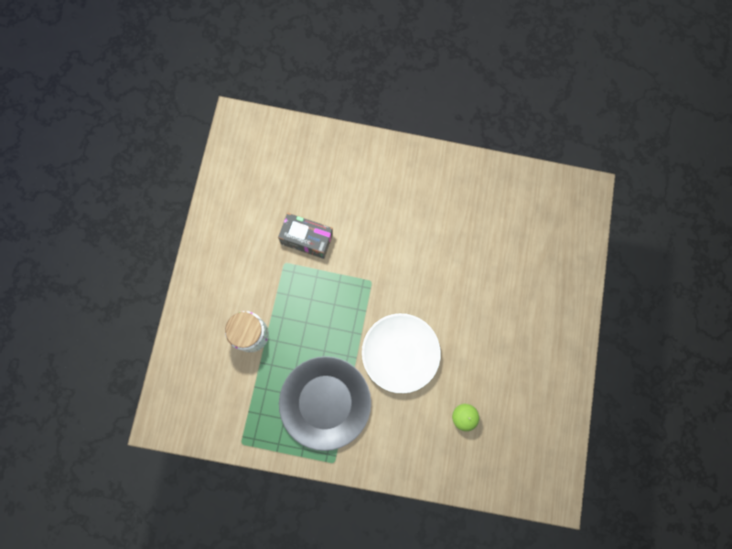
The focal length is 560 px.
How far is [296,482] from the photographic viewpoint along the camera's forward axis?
216.2 cm

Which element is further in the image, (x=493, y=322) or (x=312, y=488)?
(x=312, y=488)

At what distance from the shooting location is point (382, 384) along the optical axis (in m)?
1.350

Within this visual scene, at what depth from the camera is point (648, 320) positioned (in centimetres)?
236.3

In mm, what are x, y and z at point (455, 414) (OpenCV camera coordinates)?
(213, 333, 1334)

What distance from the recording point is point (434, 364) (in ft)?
4.494

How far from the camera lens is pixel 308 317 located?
1401mm

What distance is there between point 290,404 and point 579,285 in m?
0.798

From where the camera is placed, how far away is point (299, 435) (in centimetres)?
132.9

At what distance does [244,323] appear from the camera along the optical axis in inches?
49.76

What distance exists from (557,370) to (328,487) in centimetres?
114.1

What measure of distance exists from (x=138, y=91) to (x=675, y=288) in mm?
2473

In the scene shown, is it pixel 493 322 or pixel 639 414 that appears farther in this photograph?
pixel 639 414

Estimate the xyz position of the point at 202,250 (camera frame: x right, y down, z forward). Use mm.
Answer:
(-415, -62, 1423)

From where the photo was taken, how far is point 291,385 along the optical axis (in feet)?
4.438

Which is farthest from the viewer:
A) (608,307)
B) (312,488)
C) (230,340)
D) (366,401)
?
(608,307)

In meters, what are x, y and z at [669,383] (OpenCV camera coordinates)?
(1.254, 0.452, 2.315)

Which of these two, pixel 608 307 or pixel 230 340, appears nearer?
pixel 230 340

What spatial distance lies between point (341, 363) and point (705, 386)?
176.9 cm

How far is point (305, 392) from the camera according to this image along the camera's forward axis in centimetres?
136.1

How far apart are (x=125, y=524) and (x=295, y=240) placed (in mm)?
1454

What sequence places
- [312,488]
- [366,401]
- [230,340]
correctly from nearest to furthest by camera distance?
[230,340] < [366,401] < [312,488]

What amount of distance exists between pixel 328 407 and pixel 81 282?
4.685 feet
